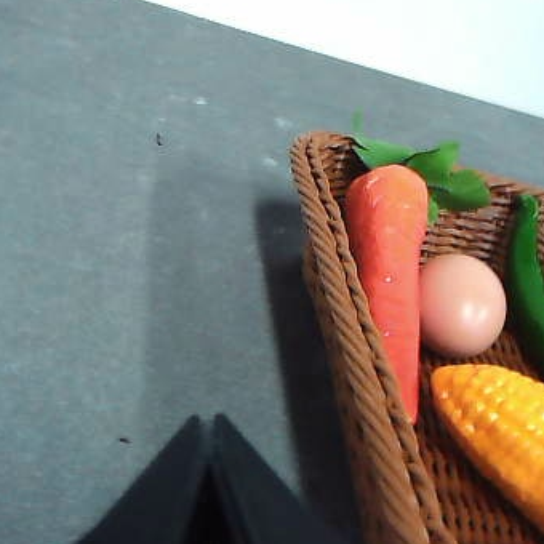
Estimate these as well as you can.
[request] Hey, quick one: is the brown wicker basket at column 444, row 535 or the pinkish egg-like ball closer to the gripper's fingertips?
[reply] the brown wicker basket
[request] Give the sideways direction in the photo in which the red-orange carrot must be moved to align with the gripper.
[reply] left
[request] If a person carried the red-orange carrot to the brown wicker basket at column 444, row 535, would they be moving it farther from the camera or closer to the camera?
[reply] closer
